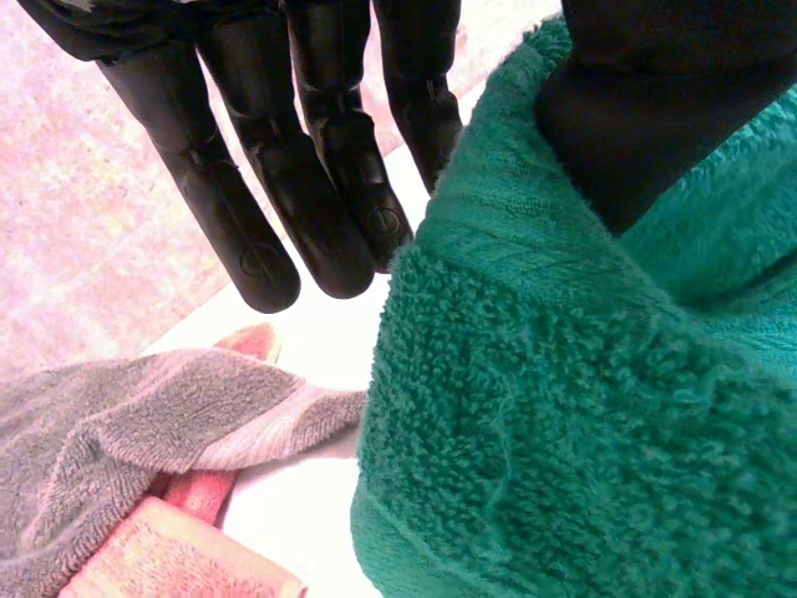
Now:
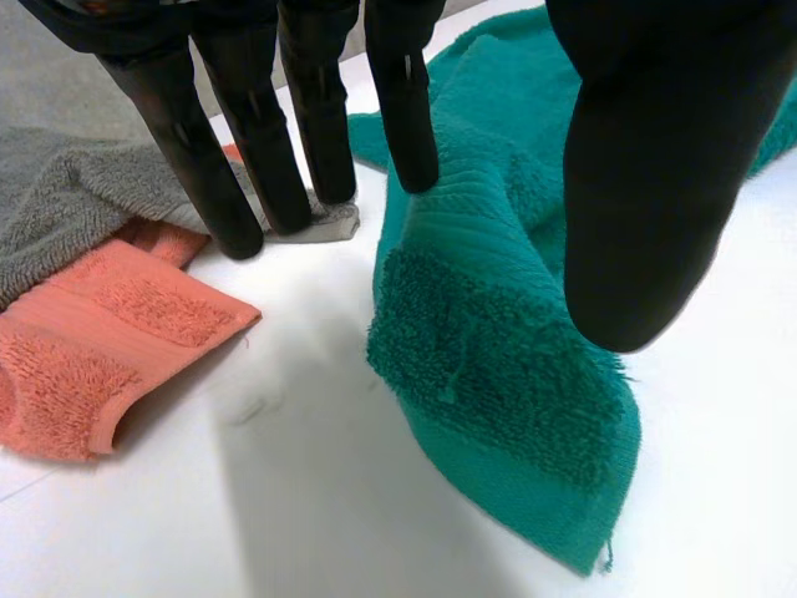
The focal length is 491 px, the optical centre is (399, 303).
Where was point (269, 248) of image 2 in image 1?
[307, 471]
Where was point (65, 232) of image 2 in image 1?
[93, 511]
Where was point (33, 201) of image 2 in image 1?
[57, 487]
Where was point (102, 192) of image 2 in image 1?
[123, 458]
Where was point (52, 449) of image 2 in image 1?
out of view
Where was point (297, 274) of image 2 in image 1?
[340, 513]
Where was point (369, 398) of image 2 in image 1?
out of view
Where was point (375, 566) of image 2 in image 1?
out of view
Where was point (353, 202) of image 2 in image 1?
hidden
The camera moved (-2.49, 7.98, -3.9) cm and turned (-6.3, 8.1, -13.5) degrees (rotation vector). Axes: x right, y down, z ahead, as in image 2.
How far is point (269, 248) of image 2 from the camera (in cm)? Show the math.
Match in image 1: (307, 471)
Lens distortion: small
With the camera's turn undone = (307, 471) rotated by (6.3, -8.1, 13.5) degrees = (206, 384)
Parallax in y = 384 - 248 = 136 px
Pixels from centre = 384 - 303 = 81 px
Depth = (focal length * move down - pixels from centre * move ahead) / parallax = (491 * 7.98 - 81 * (-3.9)) / 136 = (3918.18 - (-315.9)) / 136 = 4234.08 / 136 = 31.1 cm
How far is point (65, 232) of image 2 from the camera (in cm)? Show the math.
Match in image 1: (93, 511)
Lens distortion: small
With the camera's turn undone = (93, 511) rotated by (6.3, -8.1, 13.5) degrees = (-39, 380)
Parallax in y = 380 - 232 = 148 px
Pixels from centre = 380 - 303 = 77 px
Depth = (focal length * move down - pixels from centre * move ahead) / parallax = (491 * 7.98 - 77 * (-3.9)) / 148 = (3918.18 - (-300.3)) / 148 = 4218.48 / 148 = 28.5 cm
